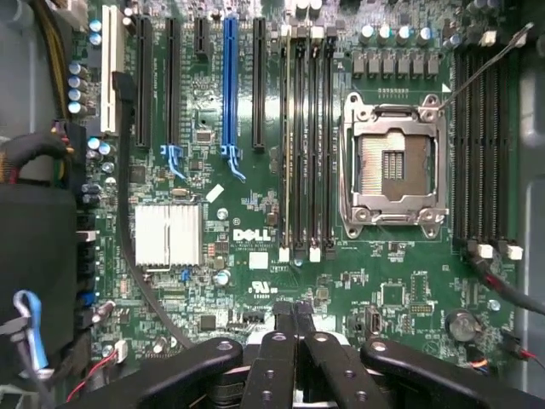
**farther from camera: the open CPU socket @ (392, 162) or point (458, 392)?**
The open CPU socket @ (392, 162)

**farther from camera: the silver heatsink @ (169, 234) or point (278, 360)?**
The silver heatsink @ (169, 234)

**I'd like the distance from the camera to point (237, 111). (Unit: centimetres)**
23.9cm

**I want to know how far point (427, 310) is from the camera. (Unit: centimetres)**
24.1cm

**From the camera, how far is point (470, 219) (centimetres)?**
23.7cm

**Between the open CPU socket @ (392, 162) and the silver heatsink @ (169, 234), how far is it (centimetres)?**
16.5cm

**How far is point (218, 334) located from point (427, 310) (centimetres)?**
15.2cm

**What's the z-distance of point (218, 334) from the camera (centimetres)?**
24.1cm

